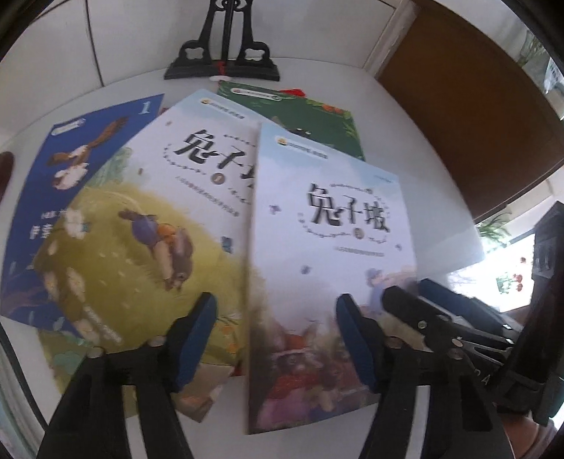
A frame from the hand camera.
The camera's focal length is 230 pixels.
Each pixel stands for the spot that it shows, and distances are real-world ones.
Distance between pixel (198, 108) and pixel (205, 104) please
roughly 0.009 m
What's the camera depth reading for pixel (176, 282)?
Around 0.118 m.
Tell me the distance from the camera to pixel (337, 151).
Roughly 0.206 m from the viewpoint.
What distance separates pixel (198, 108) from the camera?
Estimated at 0.178 m.
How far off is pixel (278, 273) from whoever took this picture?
0.138 m or so.
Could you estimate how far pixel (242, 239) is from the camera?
That's 0.140 m.
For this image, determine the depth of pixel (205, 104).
Estimated at 0.182 m.
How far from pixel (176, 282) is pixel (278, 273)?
~0.062 m
